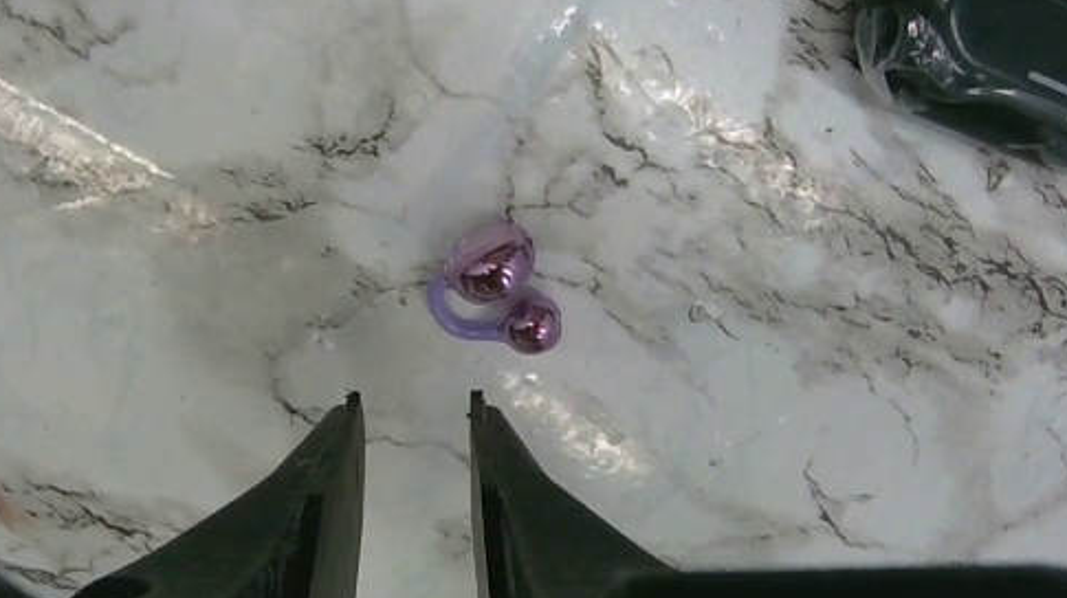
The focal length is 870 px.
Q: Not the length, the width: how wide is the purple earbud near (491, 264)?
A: 2.0 cm
